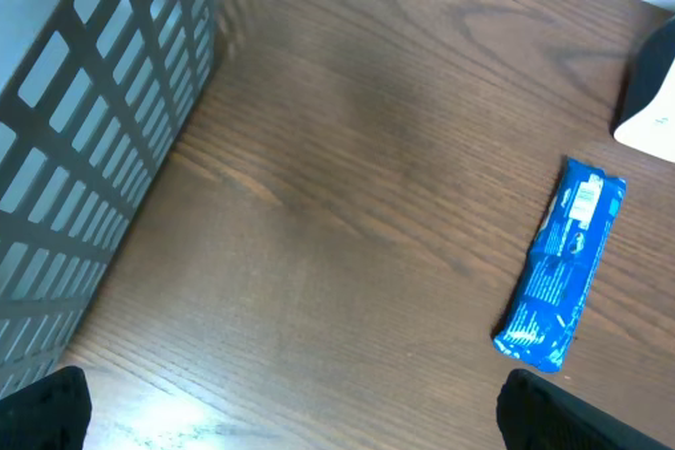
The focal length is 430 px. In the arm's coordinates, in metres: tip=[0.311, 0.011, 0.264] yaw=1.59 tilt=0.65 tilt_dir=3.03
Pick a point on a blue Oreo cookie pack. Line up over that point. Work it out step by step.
Blue Oreo cookie pack: pixel (564, 256)
Going straight down, the gripper lands at: (256, 340)
Gap right in the picture ~ 0.263 m
Gap up in the picture ~ 0.073 m
Picture right, in the arm's axes = (cos(yaw), sin(yaw)) = (cos(1.59), sin(1.59)) = (-0.019, 1.000)
Picture up, in the arm's axes = (-sin(yaw), cos(yaw)) = (-1.000, -0.019)
Move = gap right * picture right + gap up * picture up = 0.263 * (-0.019, 1.000) + 0.073 * (-1.000, -0.019) = (-0.078, 0.262) m
Goal = tip + move = (0.311, 0.011) + (-0.078, 0.262) = (0.233, 0.273) m
Length of the move = sqrt((-0.078)**2 + 0.262**2) = 0.273 m
Lined up already (within 0.02 m)? 0.273 >= 0.02, so no
